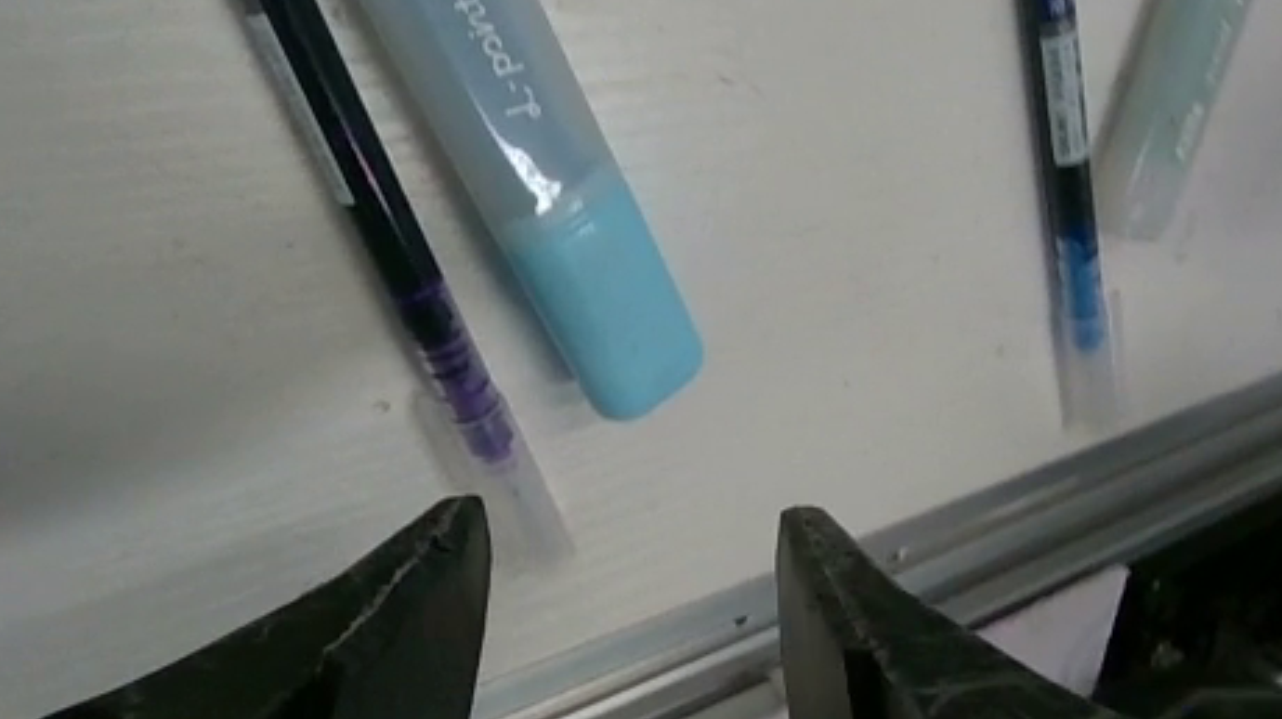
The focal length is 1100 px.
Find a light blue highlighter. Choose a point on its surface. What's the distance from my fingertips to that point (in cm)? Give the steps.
Where the fingertips would meet: pixel (631, 527), depth ≈ 14.9 cm
Light blue highlighter: pixel (497, 87), depth ≈ 16.2 cm
Forward = object depth − fingertip depth = 16.2 − 14.9 = 1.3 cm
Right of the fingertips ≈ -2.0 cm
Down from the fingertips ≈ -6.4 cm
Distance = √(forward² + right² + down²) = √(1.3² + (-2.0)² + (-6.4)²) = 6.8 cm
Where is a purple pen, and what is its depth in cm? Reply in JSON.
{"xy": [333, 146], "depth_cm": 16.1}
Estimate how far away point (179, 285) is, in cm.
16.4
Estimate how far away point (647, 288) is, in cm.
18.8
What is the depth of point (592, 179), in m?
0.176
